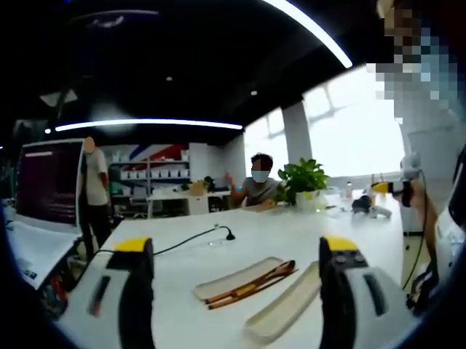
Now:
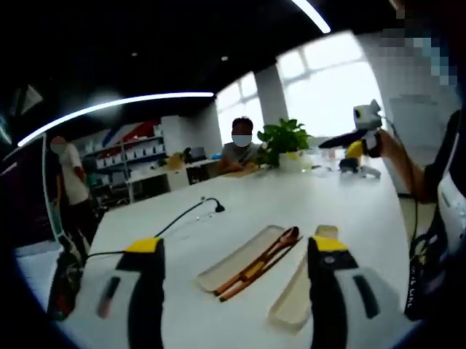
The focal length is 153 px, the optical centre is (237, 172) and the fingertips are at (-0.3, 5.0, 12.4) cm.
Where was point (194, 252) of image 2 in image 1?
[197, 268]
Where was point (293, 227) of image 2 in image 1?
[291, 261]
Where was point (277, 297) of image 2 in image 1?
[258, 311]
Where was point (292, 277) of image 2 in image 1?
[280, 295]
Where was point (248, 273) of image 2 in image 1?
[239, 292]
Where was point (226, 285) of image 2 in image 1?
[217, 297]
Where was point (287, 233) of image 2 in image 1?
[284, 265]
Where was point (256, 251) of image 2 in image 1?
[252, 275]
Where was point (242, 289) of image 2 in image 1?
[230, 303]
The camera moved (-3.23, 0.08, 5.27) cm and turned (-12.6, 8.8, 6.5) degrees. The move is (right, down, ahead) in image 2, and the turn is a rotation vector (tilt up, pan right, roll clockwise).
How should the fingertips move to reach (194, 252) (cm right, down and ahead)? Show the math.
In image 1: (197, 268)
Lens distortion: too large to triangulate
Depth by eye: about 32.4 cm
Right of the camera: about -10.6 cm
Down from the camera: about 19.4 cm
Offset = (right, down, depth) - fingertips = (-10.6, 19.4, 32.4) - (-0.3, 5.0, 12.4) = (-10.3, 14.4, 20.0) cm
Between the fingers? no
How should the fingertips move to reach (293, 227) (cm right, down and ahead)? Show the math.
In image 1: (291, 261)
Lens distortion: too large to triangulate
Depth by eye: about 33.2 cm
Right of the camera: about 13.4 cm
Down from the camera: about 13.2 cm
Offset = (right, down, depth) - fingertips = (13.4, 13.2, 33.2) - (-0.3, 5.0, 12.4) = (13.7, 8.2, 20.8) cm
Between the fingers? no
